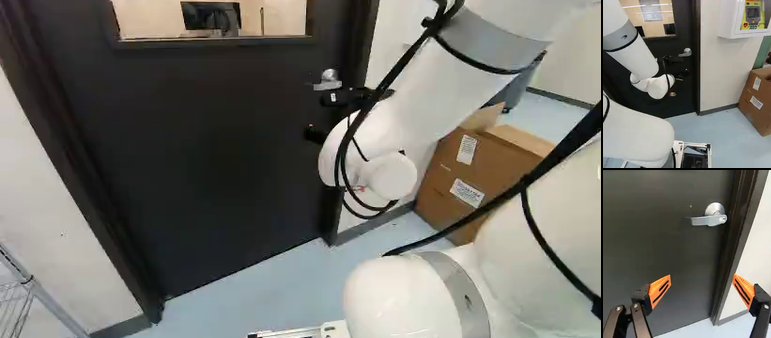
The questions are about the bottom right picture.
distance the spot at (663, 333) and the silver lever at (707, 220)
No need to be exact. Spell it out.
one hundred five centimetres
For my depth test, please say which of the silver lever at (707, 220) and the spot at (663, 333) is the farther object.
the spot at (663, 333)
Which is farther from the spot the photo was taken from, the spot at (641, 284) or the spot at (717, 207)?
the spot at (641, 284)
Does the spot at (735, 209) sit beyond the 40 centimetres mark from the camera? (yes/no)
no
Estimate depth: the spot at (736, 180). No need to be exact. Spell it out.
twenty-six centimetres
Of the spot at (753, 291) and the spot at (675, 316), which one is farther from the camera?
the spot at (675, 316)
